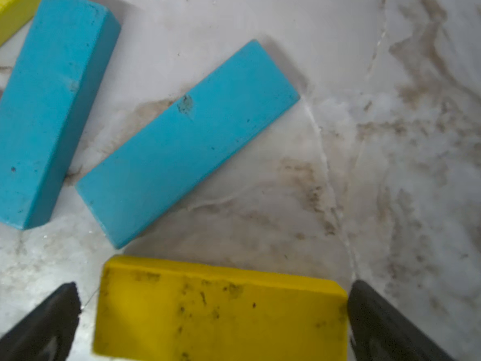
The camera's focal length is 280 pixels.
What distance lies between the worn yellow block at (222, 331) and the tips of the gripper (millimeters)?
10 mm
